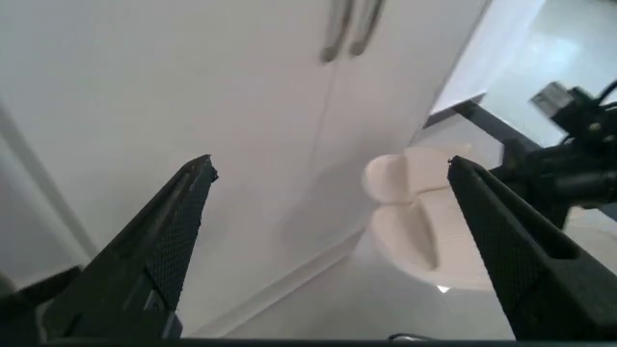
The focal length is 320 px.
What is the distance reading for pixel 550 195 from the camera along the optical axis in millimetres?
298

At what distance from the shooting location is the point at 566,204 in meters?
0.30

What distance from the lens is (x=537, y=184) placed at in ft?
1.00

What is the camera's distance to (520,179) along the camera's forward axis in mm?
318
